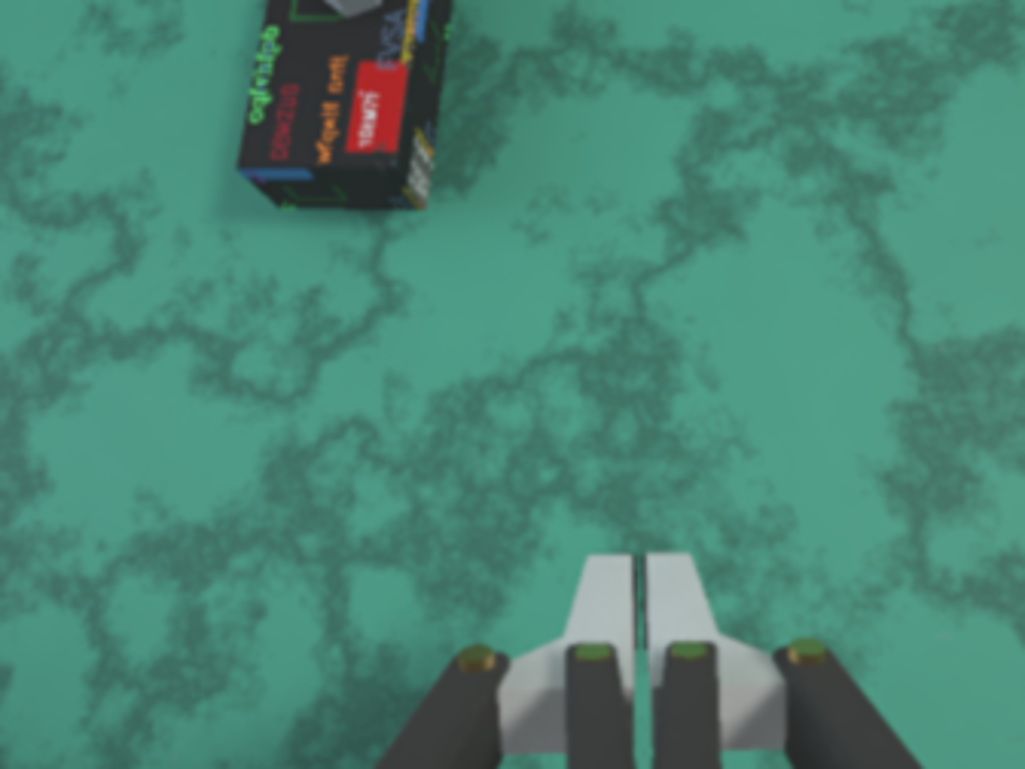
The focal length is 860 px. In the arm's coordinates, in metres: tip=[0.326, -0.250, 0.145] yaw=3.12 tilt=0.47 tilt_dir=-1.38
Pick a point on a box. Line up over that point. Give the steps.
Box: at (349, 77)
Going straight down, the gripper lands at: (667, 591)
Offset right in the picture ≈ -0.079 m
Offset up in the picture ≈ 0.135 m
Picture right, in the arm's axes = (cos(yaw), sin(yaw)) = (cos(3.12), sin(3.12)) = (-1.000, 0.022)
Picture up, in the arm's axes = (-sin(yaw), cos(yaw)) = (-0.022, -1.000)
Move = offset right × picture right + offset up × picture up = -0.079 × (-1.000, 0.022) + 0.135 × (-0.022, -1.000) = (0.076, -0.137) m
New position = tip + move = (0.326, -0.250) + (0.076, -0.137) = (0.402, -0.387) m
Distance to move = √(0.076² + (-0.137)²) = 0.157 m
Lined up before moving (within 0.02 m)? 0.157 ≥ 0.02, so no
